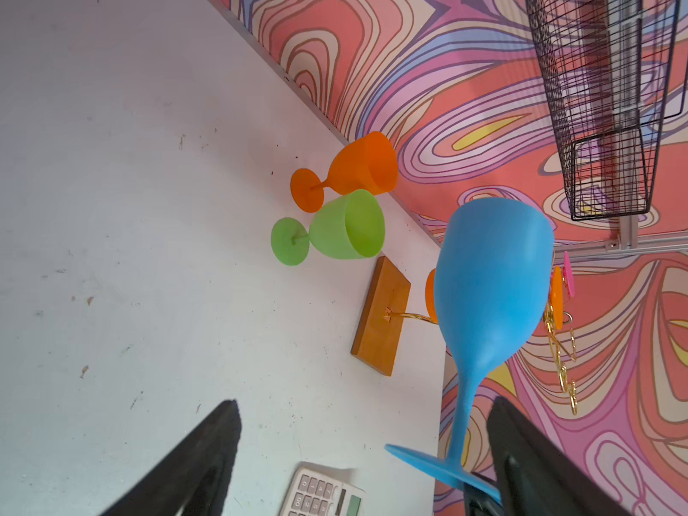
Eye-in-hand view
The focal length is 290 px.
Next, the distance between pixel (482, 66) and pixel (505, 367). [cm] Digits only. 70.2
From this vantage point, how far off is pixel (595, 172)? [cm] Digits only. 56.9
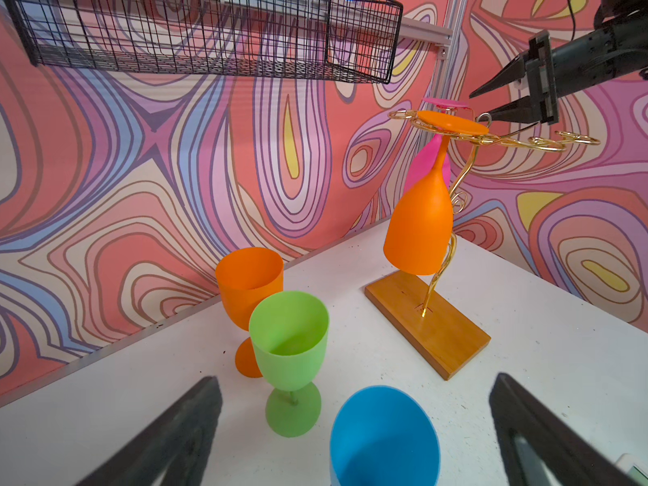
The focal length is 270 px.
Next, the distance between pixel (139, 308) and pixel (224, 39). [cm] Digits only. 42.9
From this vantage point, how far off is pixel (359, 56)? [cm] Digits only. 56.0
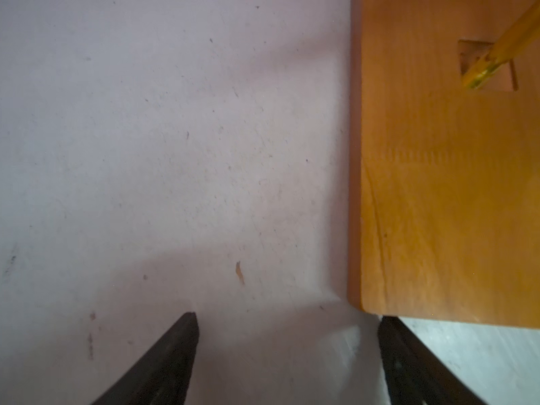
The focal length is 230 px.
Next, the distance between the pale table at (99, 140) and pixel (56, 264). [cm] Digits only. 5.9
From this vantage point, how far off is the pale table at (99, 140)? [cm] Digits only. 12.6
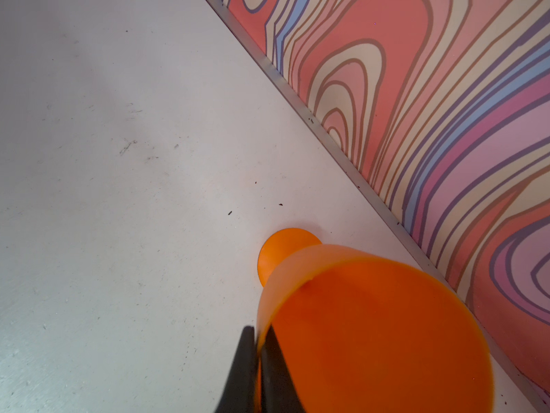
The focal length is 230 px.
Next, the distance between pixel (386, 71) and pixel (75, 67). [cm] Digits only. 35.2
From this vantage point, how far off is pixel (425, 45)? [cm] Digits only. 23.4
